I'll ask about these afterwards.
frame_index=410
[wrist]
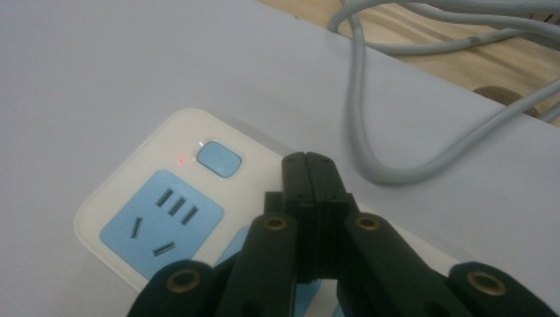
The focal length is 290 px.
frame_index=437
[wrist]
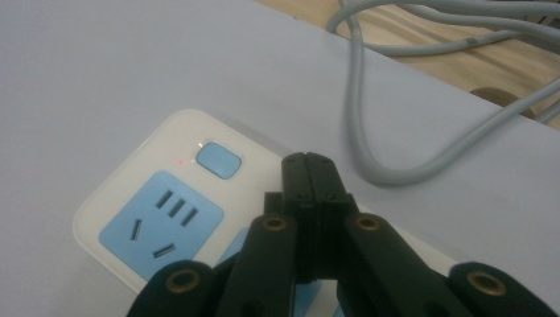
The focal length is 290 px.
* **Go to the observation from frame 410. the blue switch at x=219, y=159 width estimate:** 1.2 cm
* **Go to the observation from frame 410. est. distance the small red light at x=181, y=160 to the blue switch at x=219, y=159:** 1.6 cm
